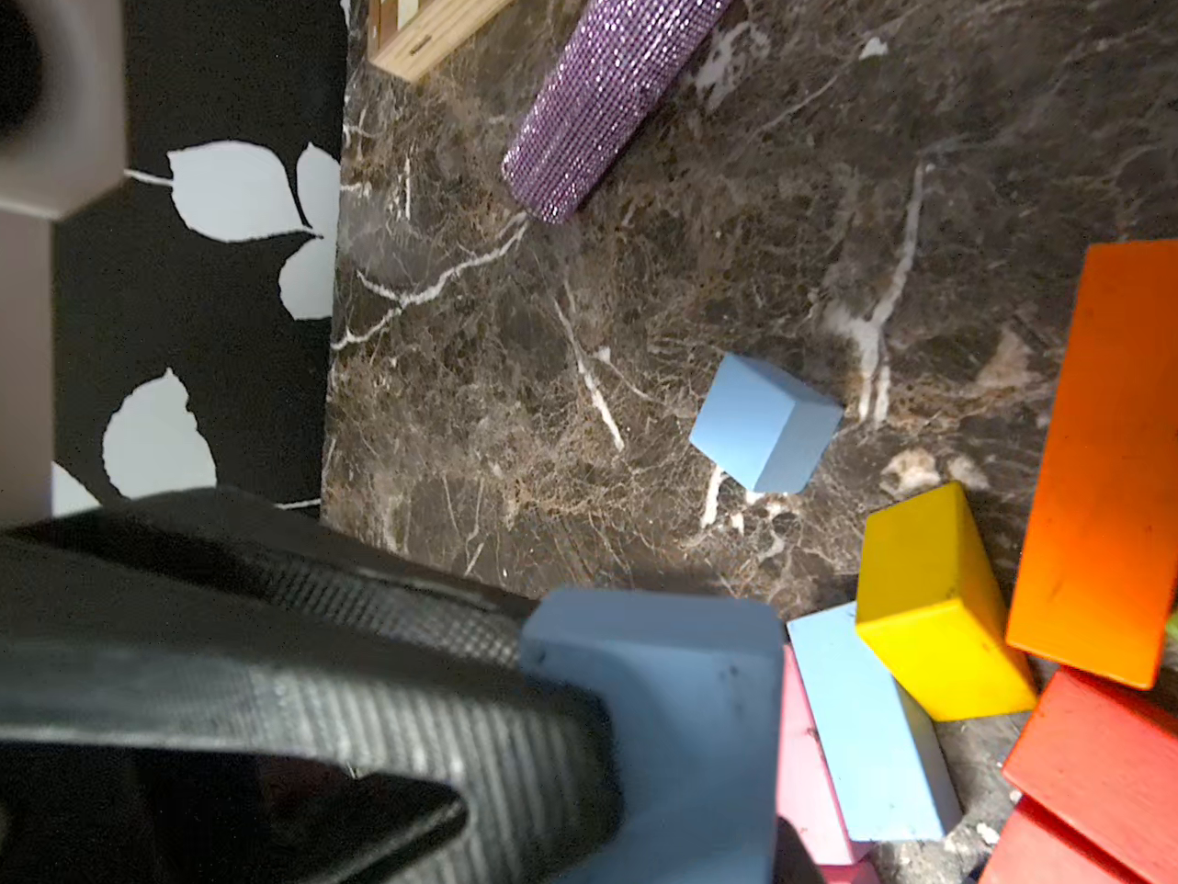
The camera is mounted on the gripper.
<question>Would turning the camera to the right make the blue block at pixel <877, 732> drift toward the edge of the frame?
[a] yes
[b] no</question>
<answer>b</answer>
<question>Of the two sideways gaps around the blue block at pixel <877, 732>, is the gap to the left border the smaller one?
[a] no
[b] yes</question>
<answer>a</answer>
